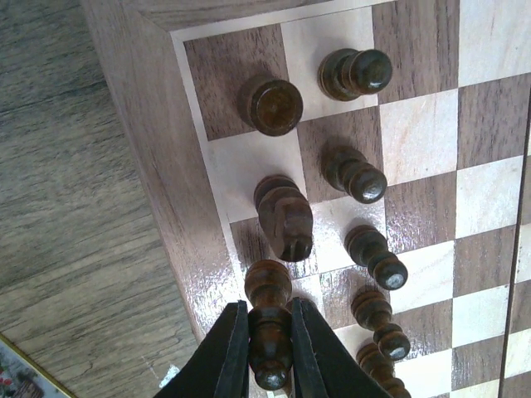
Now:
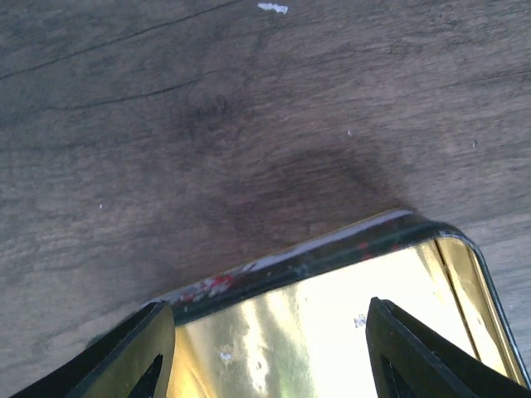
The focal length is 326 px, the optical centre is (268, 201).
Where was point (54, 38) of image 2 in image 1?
out of view
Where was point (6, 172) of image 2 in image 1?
out of view
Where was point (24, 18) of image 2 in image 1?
out of view
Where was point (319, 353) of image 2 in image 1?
out of view
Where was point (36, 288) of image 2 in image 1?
out of view
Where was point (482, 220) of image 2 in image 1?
[18, 281]
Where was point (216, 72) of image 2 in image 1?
out of view
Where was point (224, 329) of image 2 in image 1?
out of view
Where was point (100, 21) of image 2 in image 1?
out of view
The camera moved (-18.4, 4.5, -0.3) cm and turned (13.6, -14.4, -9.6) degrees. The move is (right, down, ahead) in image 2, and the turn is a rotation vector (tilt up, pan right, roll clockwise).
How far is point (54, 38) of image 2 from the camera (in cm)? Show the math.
Match in image 1: out of view, so can't triangulate
Estimated depth ≈ 17.7 cm
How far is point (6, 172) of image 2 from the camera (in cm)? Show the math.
Match in image 1: out of view, so can't triangulate
Estimated depth ≈ 19.0 cm
